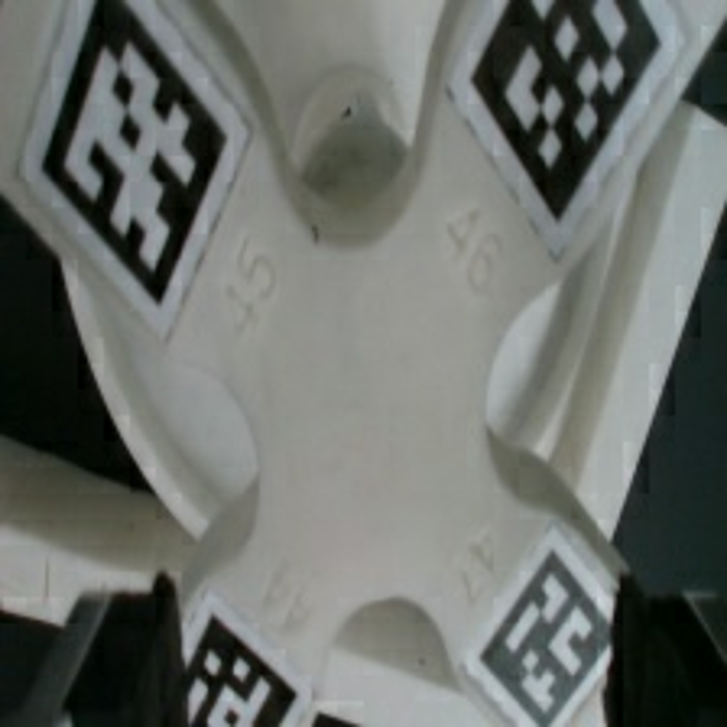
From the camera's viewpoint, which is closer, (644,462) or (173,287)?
(173,287)

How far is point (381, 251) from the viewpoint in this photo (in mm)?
85

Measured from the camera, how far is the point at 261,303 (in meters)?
0.09

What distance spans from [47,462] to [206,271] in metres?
0.17

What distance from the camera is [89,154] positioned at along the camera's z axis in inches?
3.03

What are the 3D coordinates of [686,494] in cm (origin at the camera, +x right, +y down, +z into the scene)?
(14.7, 3.6, 23.9)

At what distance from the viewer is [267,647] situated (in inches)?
3.97

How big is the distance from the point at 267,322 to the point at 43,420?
6.67 inches

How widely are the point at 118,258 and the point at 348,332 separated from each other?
3.7 cm

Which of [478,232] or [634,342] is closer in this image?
[478,232]

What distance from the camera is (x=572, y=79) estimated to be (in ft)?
0.25

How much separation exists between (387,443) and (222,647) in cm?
3.8

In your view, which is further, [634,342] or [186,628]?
[634,342]

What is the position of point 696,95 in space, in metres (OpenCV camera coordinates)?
(0.124, -0.056, 0.195)

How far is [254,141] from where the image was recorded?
0.08 metres

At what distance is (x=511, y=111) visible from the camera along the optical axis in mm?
77

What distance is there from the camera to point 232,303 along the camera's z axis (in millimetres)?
85

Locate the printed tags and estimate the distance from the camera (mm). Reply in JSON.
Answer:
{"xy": [134, 137], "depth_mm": 77}
